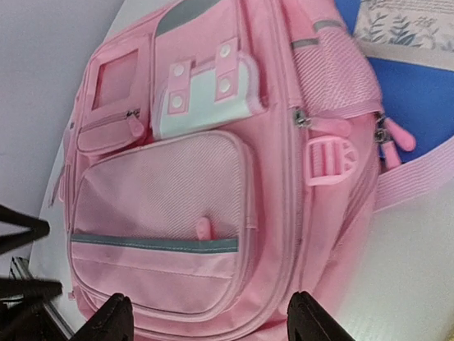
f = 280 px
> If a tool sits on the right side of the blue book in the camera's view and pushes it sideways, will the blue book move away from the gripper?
no
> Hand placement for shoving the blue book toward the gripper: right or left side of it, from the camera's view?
right
